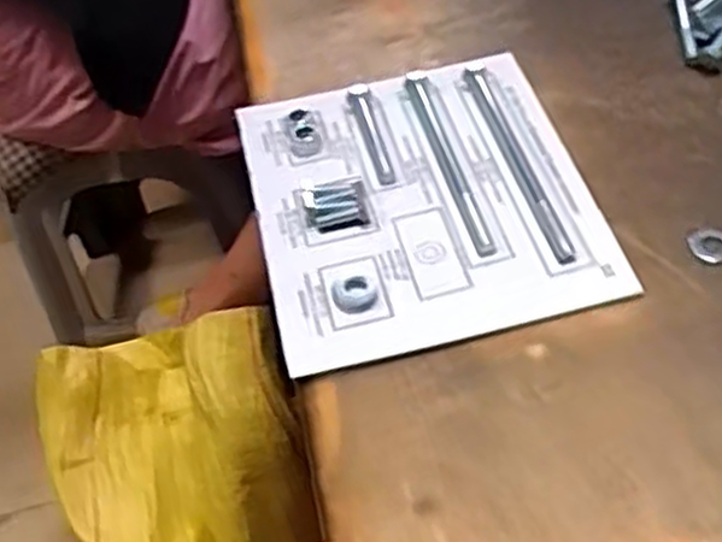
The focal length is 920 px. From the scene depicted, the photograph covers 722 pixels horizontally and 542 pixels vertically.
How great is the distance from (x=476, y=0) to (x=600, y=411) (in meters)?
0.375

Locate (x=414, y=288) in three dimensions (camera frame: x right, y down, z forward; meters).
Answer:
(0.029, 0.009, 0.504)

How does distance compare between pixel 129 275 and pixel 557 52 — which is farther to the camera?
pixel 129 275

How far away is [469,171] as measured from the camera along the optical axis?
1.826 feet

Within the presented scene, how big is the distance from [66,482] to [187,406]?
143mm

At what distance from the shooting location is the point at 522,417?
44.9 cm

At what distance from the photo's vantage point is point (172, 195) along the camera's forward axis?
1.597 metres

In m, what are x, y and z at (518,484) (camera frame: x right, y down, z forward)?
(0.072, 0.098, 0.425)

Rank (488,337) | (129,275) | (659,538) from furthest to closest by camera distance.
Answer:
(129,275), (488,337), (659,538)

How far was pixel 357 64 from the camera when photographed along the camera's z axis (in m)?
0.650

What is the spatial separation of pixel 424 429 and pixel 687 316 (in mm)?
151

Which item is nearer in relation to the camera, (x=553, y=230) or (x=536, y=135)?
(x=553, y=230)

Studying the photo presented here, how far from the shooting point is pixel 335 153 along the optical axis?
0.583 metres

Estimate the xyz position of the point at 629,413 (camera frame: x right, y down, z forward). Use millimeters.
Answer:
(129, 68, 439)

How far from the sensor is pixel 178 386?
1.060 m

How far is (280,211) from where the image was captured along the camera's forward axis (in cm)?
55.1

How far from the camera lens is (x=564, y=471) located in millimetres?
426

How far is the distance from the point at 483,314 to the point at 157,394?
2.160 feet

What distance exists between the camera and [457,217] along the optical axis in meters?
0.533

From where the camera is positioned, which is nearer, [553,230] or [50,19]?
[553,230]

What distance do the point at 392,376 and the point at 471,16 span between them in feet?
1.071

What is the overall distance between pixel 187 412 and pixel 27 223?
30.6cm

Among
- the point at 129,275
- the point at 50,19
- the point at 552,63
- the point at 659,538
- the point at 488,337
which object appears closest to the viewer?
the point at 659,538
